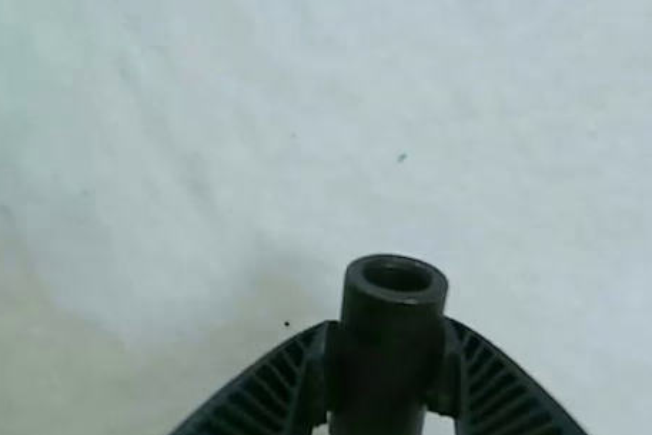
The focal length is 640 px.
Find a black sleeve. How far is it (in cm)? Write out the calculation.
Pixel: (388, 317)
Opposite edges: (327, 358), (455, 358)
Apparent size = 455 − 327 = 128 px
Real size ≈ 2.4 cm
Depth = focal length × real size ÷ apparent size = 640 × 2.4 ÷ 128 = 12.0 cm
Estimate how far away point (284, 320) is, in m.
0.160
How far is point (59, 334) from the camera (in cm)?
15.9
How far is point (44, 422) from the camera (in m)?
0.159
